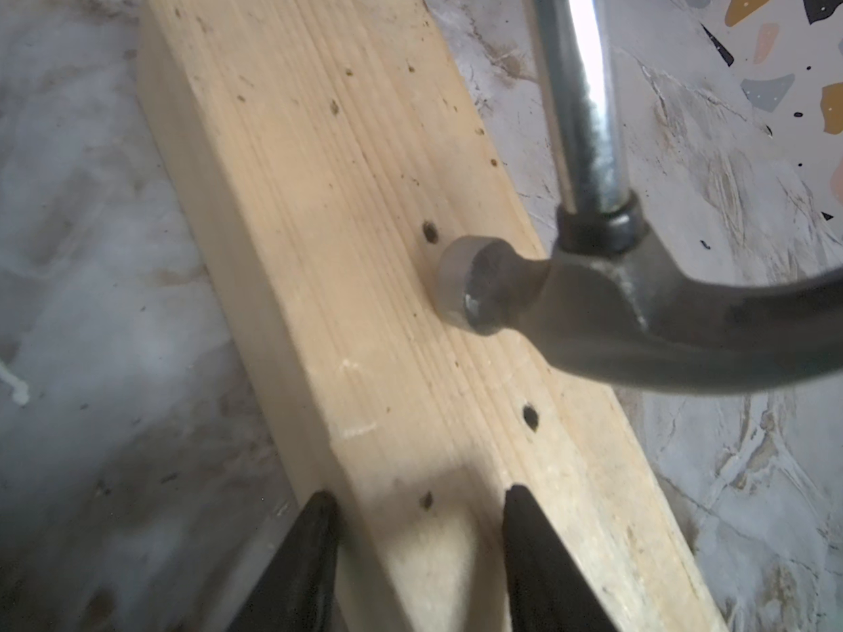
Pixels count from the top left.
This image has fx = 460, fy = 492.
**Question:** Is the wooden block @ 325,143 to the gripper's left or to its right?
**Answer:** left

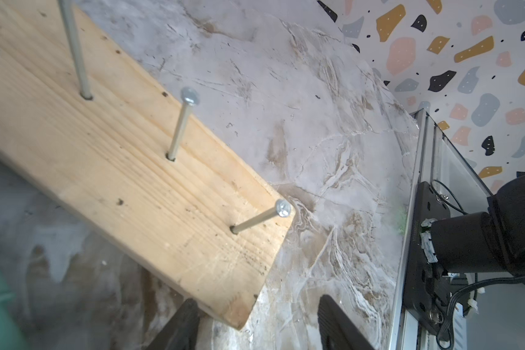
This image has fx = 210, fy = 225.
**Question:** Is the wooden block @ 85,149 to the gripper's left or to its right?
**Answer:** left

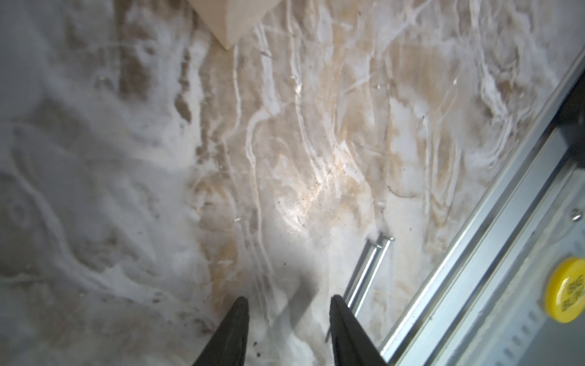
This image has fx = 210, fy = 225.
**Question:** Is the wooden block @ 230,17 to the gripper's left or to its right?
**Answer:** left

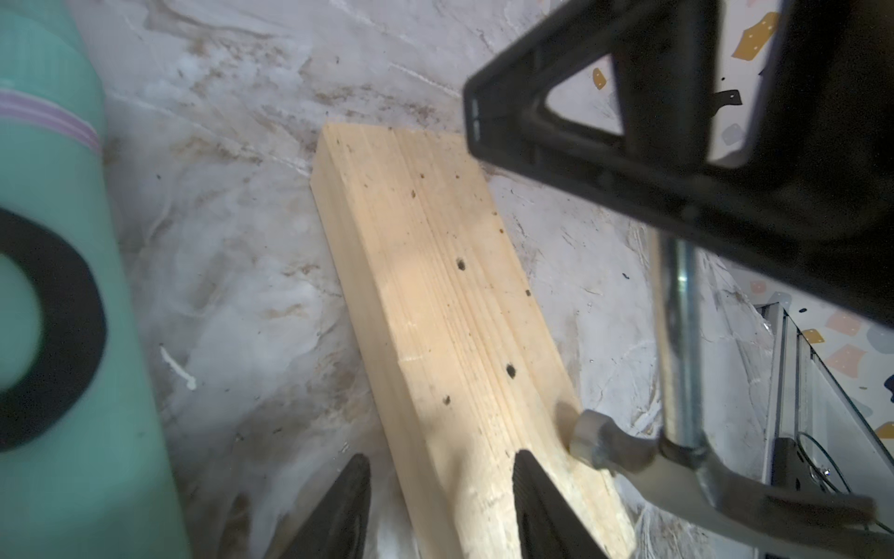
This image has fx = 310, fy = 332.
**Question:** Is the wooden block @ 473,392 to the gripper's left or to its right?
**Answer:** right

